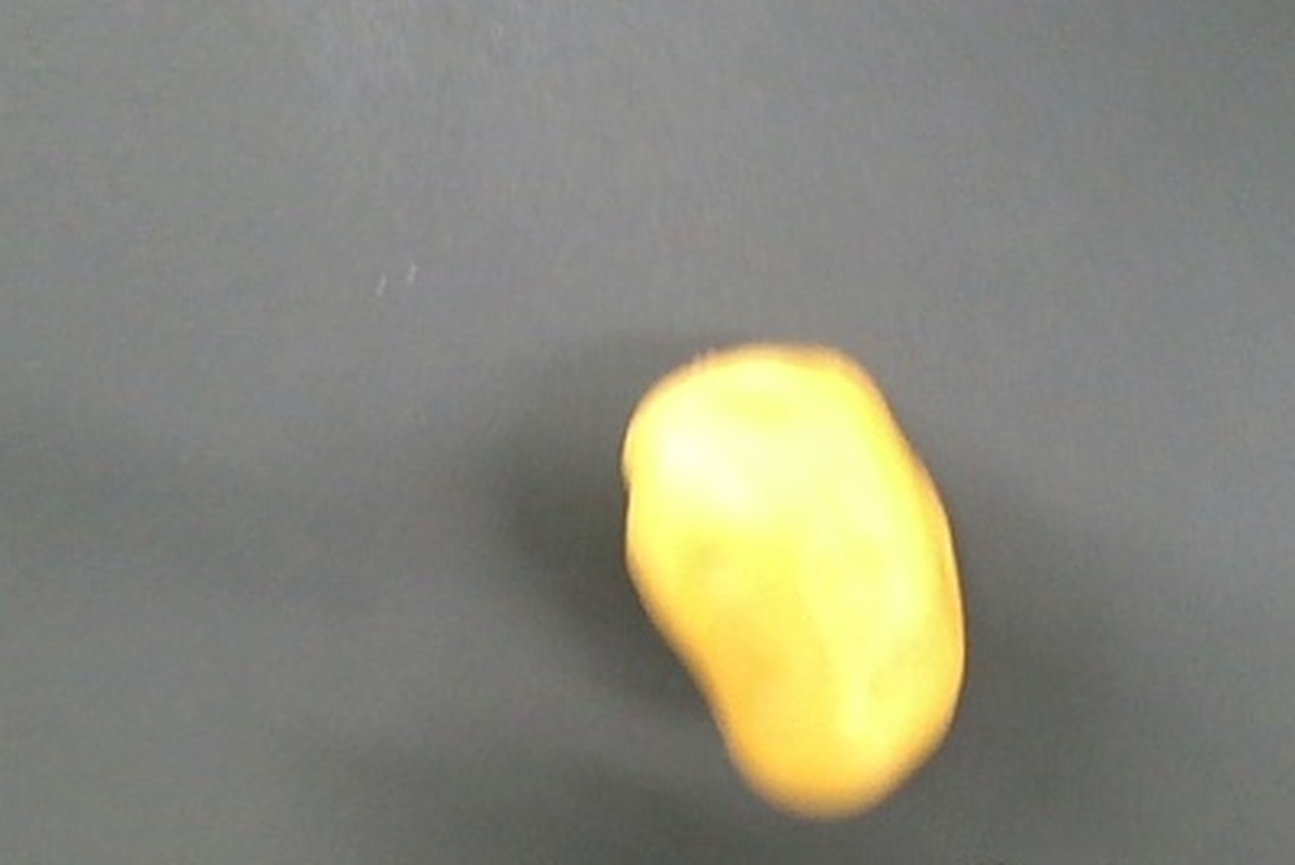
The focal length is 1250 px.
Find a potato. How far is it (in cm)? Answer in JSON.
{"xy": [795, 573], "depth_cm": 22.0}
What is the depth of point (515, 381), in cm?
27.0
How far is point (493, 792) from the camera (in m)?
0.290
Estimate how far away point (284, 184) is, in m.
0.261
